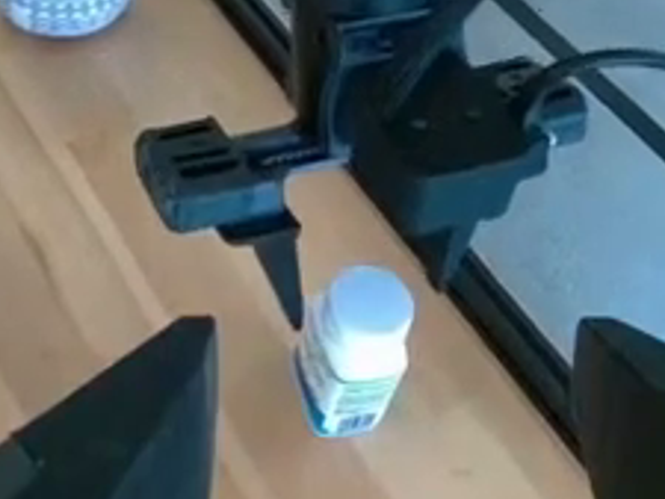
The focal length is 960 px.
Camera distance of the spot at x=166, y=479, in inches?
3.3 in
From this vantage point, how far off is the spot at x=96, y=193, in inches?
21.4 in
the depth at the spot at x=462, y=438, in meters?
0.493 m
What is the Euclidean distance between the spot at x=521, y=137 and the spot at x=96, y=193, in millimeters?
291 mm
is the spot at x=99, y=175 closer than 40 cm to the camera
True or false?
False
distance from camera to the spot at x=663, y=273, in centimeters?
178.3 cm
